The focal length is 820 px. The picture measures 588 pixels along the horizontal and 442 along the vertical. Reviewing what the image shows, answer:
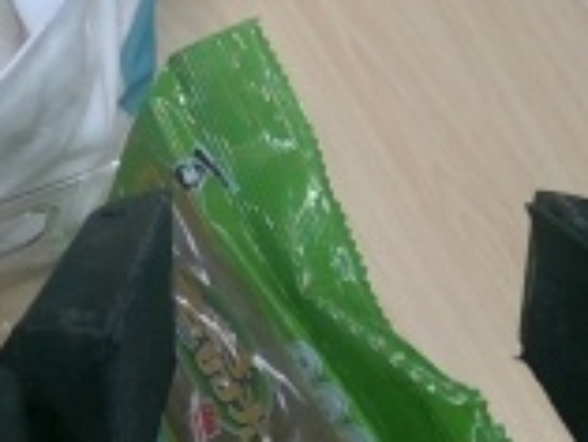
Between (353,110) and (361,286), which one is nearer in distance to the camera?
(361,286)

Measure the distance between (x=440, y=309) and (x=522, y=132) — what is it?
11.2 centimetres

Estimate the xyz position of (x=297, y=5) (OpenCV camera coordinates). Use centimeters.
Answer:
(0.2, -10.2, 38.3)

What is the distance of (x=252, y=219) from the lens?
0.172 metres

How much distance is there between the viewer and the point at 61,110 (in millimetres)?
220

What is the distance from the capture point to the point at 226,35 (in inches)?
6.91

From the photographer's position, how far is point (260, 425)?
0.208m

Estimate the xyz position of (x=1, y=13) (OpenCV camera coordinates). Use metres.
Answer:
(-0.106, -0.076, 0.291)

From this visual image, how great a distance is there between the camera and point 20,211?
224 millimetres

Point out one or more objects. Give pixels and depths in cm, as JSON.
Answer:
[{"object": "packet", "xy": [294, 297], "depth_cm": 16.8}]

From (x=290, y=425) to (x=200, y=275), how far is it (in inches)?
1.63

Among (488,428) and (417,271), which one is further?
(417,271)

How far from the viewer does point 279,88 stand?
0.177 meters

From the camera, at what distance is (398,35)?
40.0 cm

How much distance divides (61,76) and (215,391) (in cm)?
9.5

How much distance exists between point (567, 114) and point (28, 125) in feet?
0.985

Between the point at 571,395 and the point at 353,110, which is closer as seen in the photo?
the point at 571,395

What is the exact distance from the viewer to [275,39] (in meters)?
0.370
